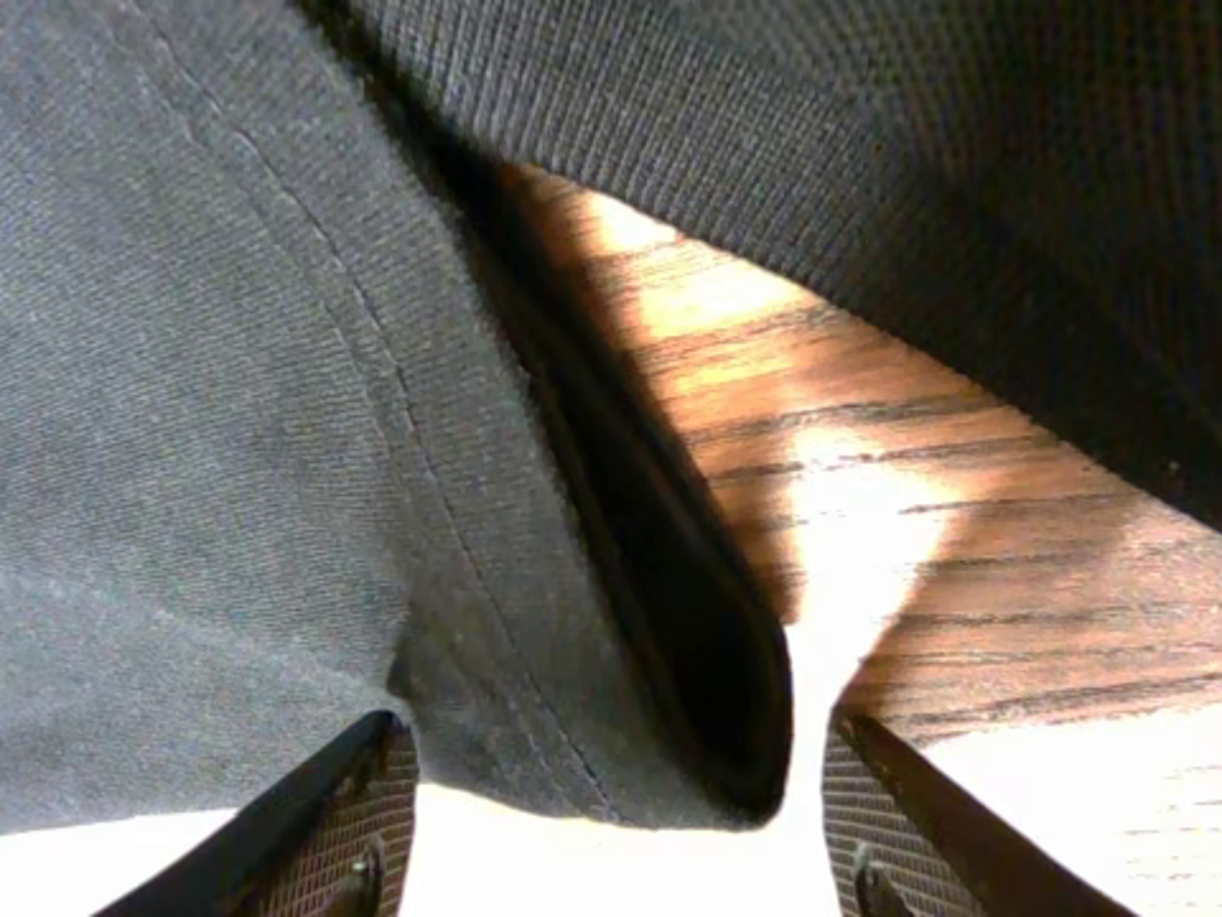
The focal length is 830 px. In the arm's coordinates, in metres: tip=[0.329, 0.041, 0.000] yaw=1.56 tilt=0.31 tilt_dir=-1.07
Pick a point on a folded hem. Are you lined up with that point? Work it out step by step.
Folded hem: pixel (625, 640)
Going straight down, the gripper lands at: (614, 758)
Offset right in the image ≈ 0.003 m
Offset up in the image ≈ 0.026 m
Image right, in the arm's axes = (cos(yaw), sin(yaw)) = (cos(1.56), sin(1.56)) = (0.011, 1.000)
Image up, in the arm's axes = (-sin(yaw), cos(yaw)) = (-1.000, 0.011)
Move = offset right × image right + offset up × image up = 0.003 × (0.011, 1.000) + 0.026 × (-1.000, 0.011) = (-0.026, 0.003) m
New position = tip + move = (0.329, 0.041) + (-0.026, 0.003) = (0.303, 0.044) m
Distance to move = √((-0.026)² + 0.003²) = 0.026 m
Lined up (within 0.02 m)? 0.026 ≥ 0.02, so no
